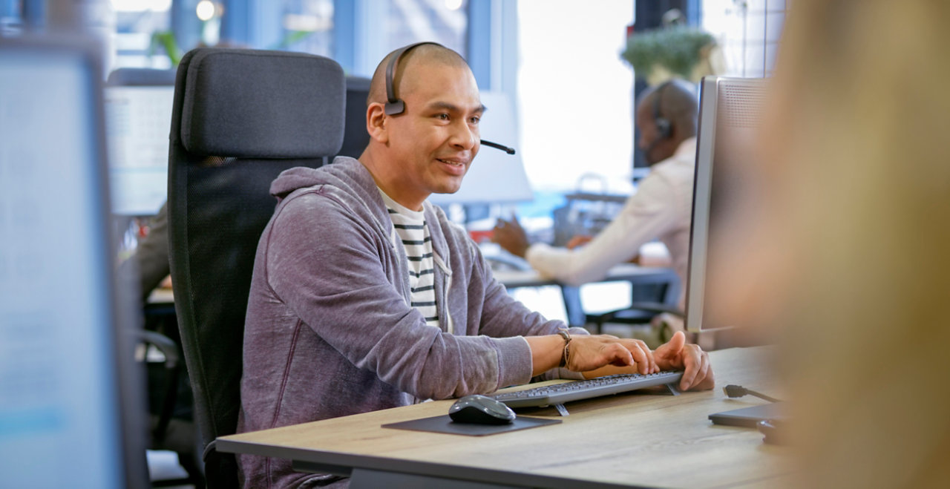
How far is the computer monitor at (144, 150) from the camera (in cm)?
564.4
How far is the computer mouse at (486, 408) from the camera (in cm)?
339.9
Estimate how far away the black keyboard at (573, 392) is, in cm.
357.8
